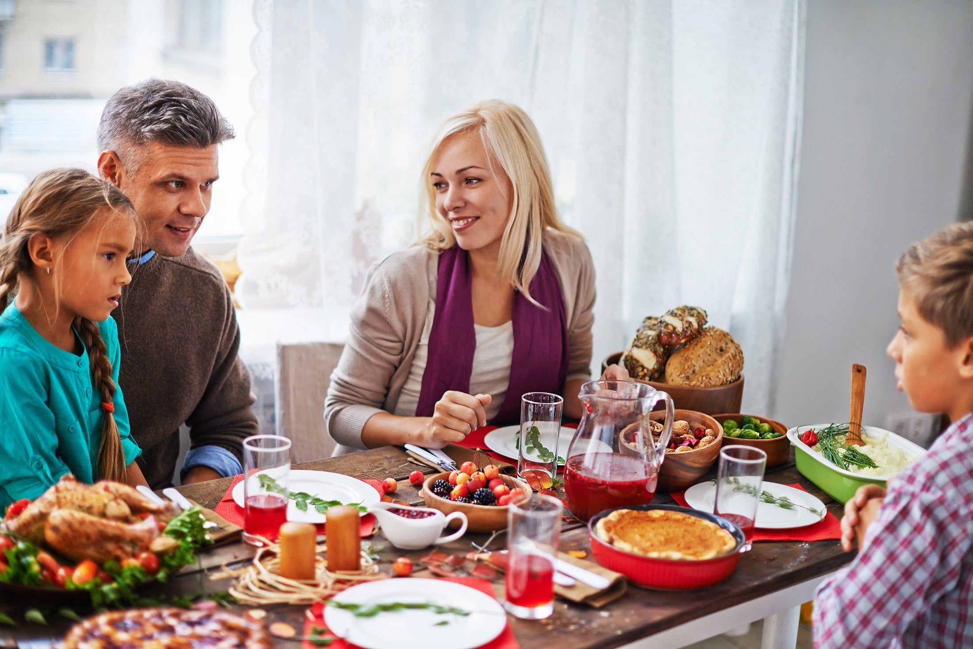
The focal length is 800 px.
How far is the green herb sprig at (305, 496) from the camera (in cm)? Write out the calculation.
Edge pixels: (258, 478), (367, 512)
True size across the line of sight ≈ 20.6 cm
Apparent size = √((367 - 258)² + (512 - 478)²) = 114 px
Depth = focal length × true size / apparent size = 800 × 20.6 / 114 = 144.6 cm
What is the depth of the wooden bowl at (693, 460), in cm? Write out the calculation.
Edge pixels: (697, 411), (676, 490)
True size across the line of sight ≈ 15.9 cm
Apparent size = √((697 - 676)² + (490 - 411)²) = 82 px
Depth = focal length × true size / apparent size = 800 × 15.9 / 82 = 155.1 cm
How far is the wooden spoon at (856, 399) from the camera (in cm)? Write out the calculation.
Edge pixels: (859, 363), (854, 445)
True size across the line of sight ≈ 17.6 cm
Apparent size = √((859 - 854)² + (445 - 363)²) = 82 px
Depth = focal length × true size / apparent size = 800 × 17.6 / 82 = 171.7 cm
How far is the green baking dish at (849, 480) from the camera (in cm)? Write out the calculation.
Edge pixels: (791, 443), (926, 451)
True size across the line of sight ≈ 27.1 cm
Apparent size = √((926 - 791)² + (451 - 443)²) = 135 px
Depth = focal length × true size / apparent size = 800 × 27.1 / 135 = 160.6 cm
